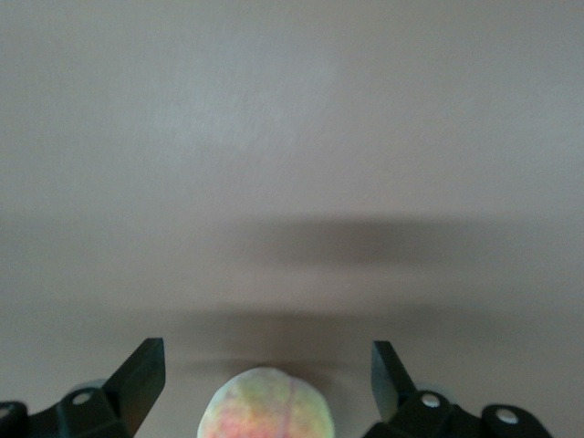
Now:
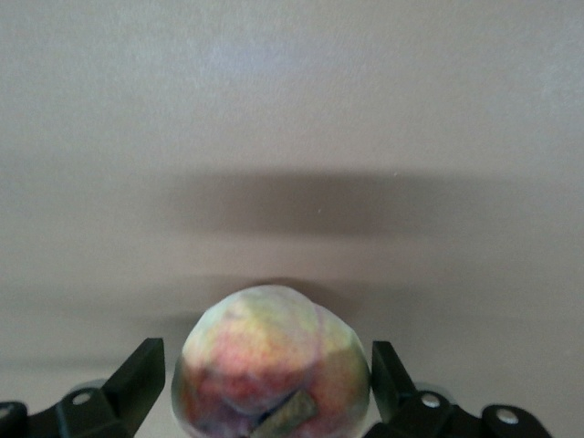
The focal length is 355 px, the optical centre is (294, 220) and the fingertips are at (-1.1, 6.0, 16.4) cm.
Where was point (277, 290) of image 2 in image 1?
[263, 372]
